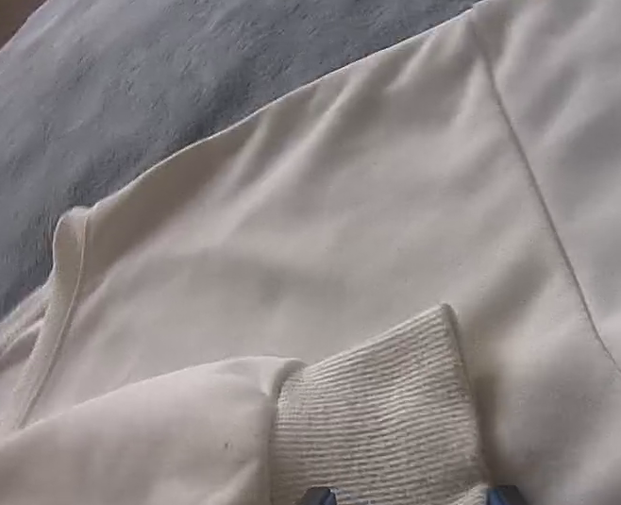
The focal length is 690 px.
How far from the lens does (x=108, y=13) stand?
19.02 inches

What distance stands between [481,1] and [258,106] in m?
0.10

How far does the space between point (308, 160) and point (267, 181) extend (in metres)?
0.02

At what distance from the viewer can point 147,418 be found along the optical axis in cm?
19.8

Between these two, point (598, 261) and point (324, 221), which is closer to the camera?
point (598, 261)

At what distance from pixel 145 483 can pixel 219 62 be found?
212mm

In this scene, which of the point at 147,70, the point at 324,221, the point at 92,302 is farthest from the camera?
the point at 147,70

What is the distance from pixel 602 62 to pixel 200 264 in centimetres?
15.3

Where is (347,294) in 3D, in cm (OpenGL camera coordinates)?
(1.1, -1.2, -20.6)

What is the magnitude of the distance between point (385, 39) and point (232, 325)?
123mm

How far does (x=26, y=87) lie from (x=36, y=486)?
358 mm

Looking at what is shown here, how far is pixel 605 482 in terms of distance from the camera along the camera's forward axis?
0.13 m

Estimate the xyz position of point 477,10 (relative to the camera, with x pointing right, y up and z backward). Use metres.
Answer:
(0.055, 0.085, -0.231)

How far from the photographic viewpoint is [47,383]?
28.3 cm

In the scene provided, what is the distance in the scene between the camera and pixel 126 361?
0.26m

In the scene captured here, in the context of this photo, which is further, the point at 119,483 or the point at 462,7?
the point at 462,7

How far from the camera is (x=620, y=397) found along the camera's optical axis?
13.7 cm

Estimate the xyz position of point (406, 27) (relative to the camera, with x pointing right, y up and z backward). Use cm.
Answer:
(3.5, 8.7, -26.1)

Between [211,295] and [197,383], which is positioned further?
[211,295]

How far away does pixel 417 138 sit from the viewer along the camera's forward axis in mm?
221

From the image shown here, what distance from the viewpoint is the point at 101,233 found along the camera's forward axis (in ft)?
0.98

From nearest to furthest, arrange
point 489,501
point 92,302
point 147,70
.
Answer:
1. point 489,501
2. point 92,302
3. point 147,70

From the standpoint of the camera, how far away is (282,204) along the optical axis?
0.806 feet
